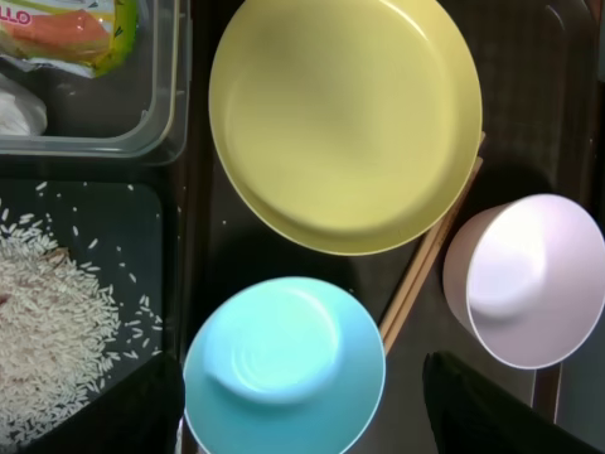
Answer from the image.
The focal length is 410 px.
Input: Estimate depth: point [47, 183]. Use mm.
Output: 234mm
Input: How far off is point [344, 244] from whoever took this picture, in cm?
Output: 27.7cm
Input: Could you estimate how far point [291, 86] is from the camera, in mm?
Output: 265mm
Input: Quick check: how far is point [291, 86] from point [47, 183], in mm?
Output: 158mm
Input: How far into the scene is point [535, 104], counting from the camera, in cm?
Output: 31.8cm
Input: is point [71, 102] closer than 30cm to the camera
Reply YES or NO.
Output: YES
